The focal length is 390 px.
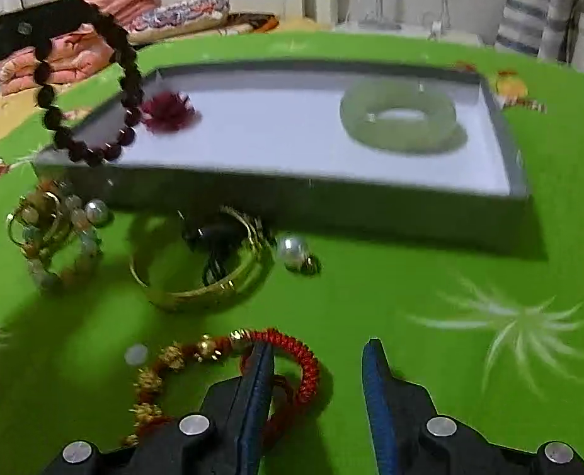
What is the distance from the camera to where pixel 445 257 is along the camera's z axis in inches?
6.32

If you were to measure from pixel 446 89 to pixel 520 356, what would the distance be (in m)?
0.219

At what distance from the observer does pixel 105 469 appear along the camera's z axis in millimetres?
65

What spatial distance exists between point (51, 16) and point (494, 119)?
249mm

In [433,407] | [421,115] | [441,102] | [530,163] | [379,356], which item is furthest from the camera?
[421,115]

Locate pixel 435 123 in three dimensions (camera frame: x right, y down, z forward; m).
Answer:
(0.085, -0.069, 0.216)

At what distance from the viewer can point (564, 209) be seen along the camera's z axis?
0.579 feet

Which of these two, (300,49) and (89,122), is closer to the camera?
(89,122)

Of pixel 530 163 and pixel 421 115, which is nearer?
pixel 530 163

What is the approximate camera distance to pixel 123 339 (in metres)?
0.146

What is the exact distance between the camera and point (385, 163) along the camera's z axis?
8.49 inches

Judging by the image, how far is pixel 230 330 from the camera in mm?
146

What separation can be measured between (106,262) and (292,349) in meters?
0.111

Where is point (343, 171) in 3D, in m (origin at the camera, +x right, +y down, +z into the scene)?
(0.029, -0.037, 0.214)

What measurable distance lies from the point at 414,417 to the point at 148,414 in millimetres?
90

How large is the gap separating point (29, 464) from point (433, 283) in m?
0.179

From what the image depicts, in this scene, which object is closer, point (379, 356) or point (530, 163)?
point (379, 356)

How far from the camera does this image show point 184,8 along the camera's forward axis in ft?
3.508

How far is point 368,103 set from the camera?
258mm

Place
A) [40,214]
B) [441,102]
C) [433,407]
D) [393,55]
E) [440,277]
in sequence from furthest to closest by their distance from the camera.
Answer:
1. [393,55]
2. [441,102]
3. [40,214]
4. [440,277]
5. [433,407]

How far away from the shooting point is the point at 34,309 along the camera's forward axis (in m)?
0.163

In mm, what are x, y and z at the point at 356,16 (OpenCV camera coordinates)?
(227, -823, 1267)
